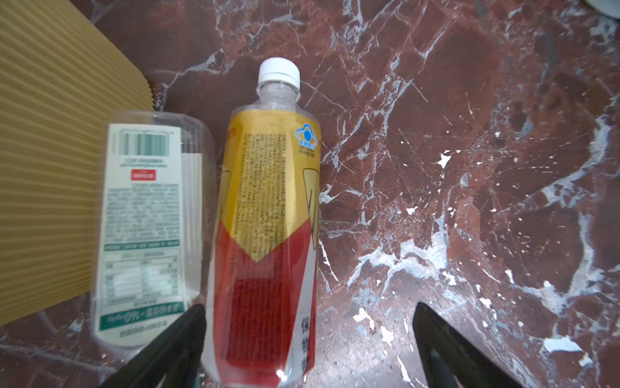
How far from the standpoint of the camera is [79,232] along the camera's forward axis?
0.416 feet

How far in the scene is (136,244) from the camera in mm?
123

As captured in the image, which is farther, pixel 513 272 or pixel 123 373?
pixel 513 272

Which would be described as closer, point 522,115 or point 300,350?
point 300,350

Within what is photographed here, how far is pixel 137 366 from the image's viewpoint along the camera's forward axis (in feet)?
0.205

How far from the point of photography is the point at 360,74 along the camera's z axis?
19.5 centimetres

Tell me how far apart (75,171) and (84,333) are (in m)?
0.138

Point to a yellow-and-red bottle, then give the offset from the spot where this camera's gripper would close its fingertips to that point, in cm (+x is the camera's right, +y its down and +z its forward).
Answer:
[268, 219], offset (-2.1, -3.8, 2.4)

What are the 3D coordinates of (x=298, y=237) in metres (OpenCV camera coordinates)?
(-0.006, 0.023, 0.121)

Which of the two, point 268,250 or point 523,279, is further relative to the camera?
point 523,279

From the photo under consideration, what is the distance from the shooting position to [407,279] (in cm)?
17.5

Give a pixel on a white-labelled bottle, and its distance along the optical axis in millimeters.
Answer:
(144,219), 124 millimeters

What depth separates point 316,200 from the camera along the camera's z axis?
0.446 feet

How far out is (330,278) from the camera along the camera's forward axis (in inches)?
6.94

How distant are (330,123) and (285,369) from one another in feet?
0.539

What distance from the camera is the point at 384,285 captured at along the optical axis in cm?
17.4

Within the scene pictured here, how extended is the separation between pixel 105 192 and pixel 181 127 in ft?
0.176

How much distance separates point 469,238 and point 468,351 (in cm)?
13.9

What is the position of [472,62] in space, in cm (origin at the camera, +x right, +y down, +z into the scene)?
(14.7, -10.9, 19.4)
